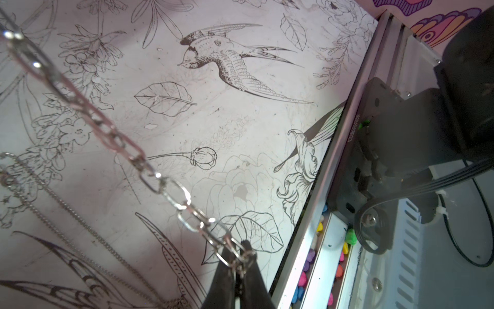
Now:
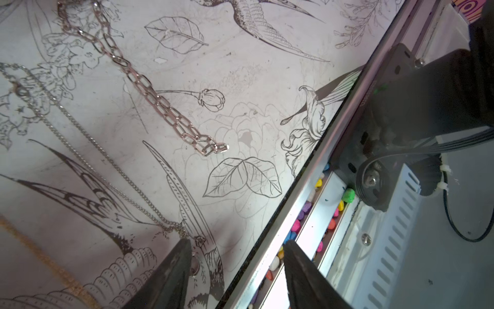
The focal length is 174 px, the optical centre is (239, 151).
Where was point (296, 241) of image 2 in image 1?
[305, 298]
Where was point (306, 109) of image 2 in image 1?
[296, 152]
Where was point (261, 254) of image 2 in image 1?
out of view
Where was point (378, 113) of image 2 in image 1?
[366, 148]
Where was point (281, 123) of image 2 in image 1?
[274, 171]
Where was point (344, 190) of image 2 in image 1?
[346, 231]
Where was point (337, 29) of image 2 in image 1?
[316, 71]
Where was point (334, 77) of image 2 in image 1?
[319, 116]
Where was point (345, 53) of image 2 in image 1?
[326, 92]
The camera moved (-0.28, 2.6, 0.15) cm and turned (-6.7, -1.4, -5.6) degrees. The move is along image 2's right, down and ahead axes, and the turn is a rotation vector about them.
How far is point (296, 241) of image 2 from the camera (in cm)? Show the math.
Same point in image 1: (305, 298)
Lens distortion: small, but non-square pixels can throw off triangulation
Depth by eye ~ 14.7 cm
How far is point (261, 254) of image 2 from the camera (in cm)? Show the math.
Same point in image 1: out of view, so can't triangulate
Depth by eye ~ 13.7 cm
